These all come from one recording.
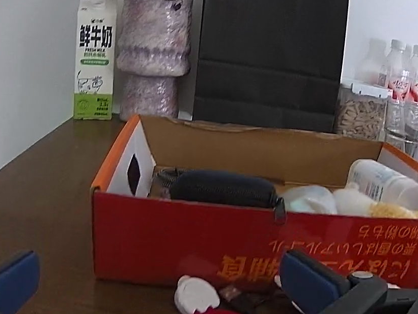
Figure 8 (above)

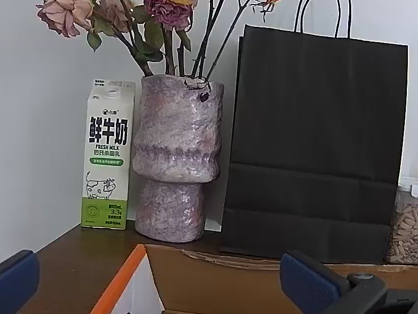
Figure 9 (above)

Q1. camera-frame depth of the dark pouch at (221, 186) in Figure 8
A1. About 23.3cm.

